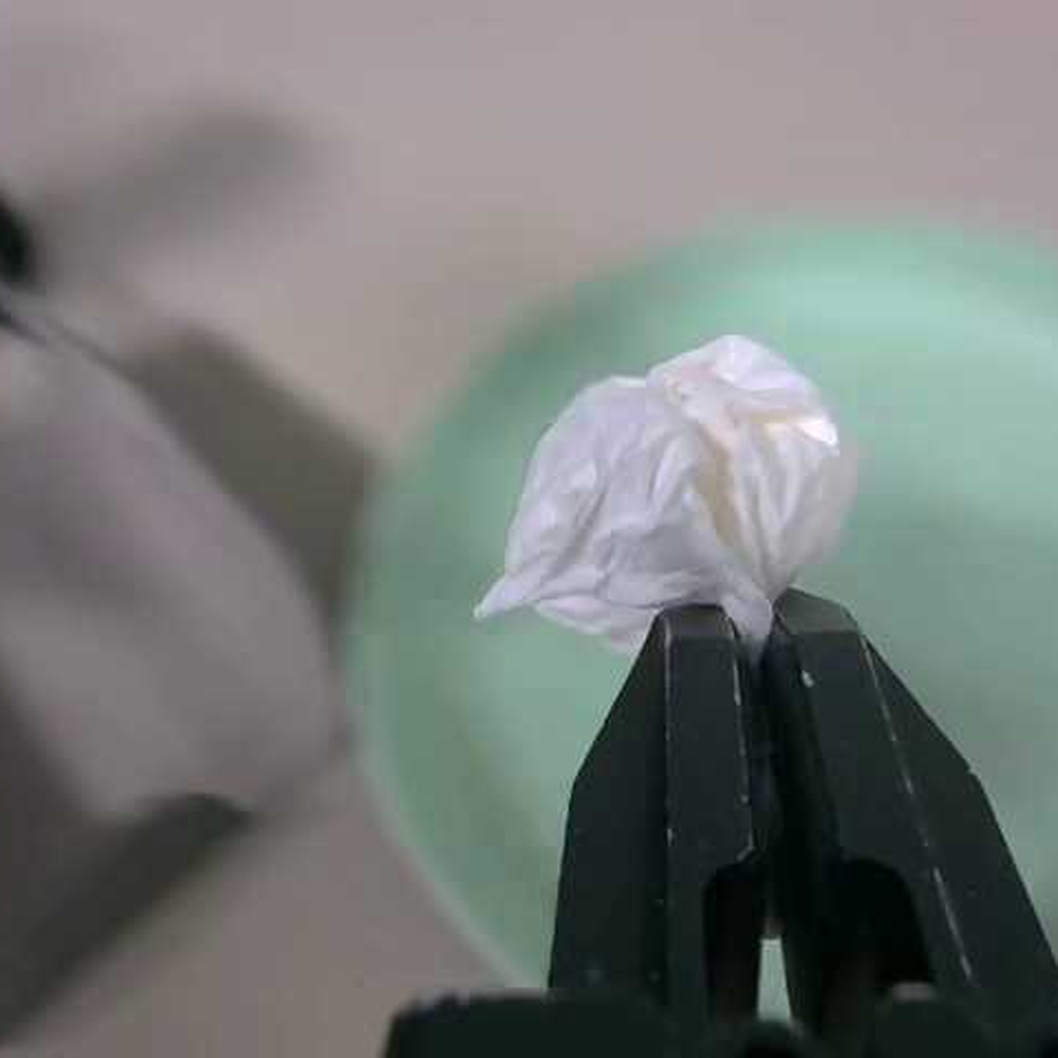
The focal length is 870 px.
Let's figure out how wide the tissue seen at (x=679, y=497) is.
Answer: approx. 0.037 m
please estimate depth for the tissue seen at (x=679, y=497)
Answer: approx. 0.094 m
